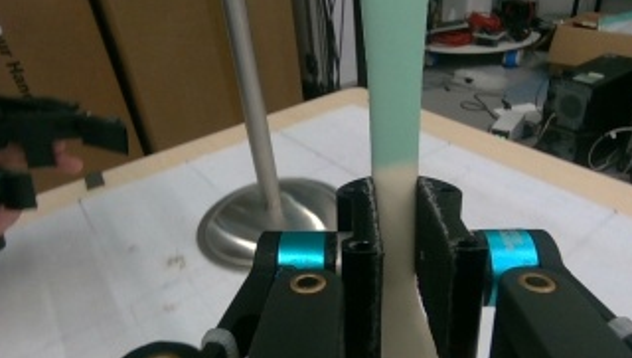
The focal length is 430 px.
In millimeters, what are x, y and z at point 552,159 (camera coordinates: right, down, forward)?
(272, -23, 474)

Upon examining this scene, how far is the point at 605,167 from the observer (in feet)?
5.25

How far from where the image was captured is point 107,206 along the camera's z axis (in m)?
0.47

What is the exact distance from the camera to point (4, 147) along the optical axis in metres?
0.33

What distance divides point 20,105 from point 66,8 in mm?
1581

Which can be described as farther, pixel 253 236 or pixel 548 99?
pixel 548 99

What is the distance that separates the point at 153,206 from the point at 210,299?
0.552ft

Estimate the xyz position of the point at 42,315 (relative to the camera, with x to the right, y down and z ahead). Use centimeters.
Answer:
(-21.1, 10.6, 34.4)

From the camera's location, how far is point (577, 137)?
1.50 metres

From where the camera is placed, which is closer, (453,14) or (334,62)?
(334,62)

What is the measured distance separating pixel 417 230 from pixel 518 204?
34.2 cm

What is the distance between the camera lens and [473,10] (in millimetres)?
2932

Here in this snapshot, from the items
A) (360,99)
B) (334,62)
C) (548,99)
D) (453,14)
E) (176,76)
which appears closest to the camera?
(360,99)

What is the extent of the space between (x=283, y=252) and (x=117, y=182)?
515mm

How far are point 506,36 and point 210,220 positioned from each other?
292.7cm

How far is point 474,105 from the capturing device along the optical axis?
2.27m

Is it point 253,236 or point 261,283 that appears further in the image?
point 253,236

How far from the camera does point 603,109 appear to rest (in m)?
1.48

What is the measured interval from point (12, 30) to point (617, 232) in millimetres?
1883

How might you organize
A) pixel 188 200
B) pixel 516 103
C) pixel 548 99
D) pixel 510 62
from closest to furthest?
pixel 188 200
pixel 548 99
pixel 516 103
pixel 510 62

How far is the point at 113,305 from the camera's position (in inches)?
13.51

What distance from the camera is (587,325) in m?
0.05

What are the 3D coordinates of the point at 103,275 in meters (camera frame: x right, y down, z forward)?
(-0.180, 0.083, 0.376)
